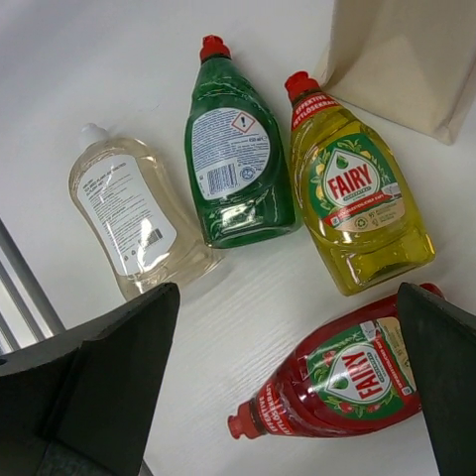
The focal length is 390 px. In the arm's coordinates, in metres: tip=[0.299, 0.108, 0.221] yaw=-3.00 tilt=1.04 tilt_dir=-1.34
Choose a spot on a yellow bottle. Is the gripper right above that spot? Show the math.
Yellow bottle: at (359, 198)
Where the gripper would land: (325, 300)
Offset right in the picture ~ 0.033 m
Offset up in the picture ~ 0.081 m
Picture right, in the arm's axes = (cos(yaw), sin(yaw)) = (cos(-3.00), sin(-3.00)) = (-0.990, -0.141)
Picture up, in the arm's axes = (-sin(yaw), cos(yaw)) = (0.141, -0.990)
Move = offset right * picture right + offset up * picture up = 0.033 * (-0.990, -0.141) + 0.081 * (0.141, -0.990) = (-0.021, -0.085) m
Target = tip + move = (0.299, 0.108) + (-0.021, -0.085) = (0.278, 0.023) m
Length of the move = sqrt((-0.021)**2 + (-0.085)**2) = 0.088 m
Lined up (within 0.02 m)? 0.088 >= 0.02, so no
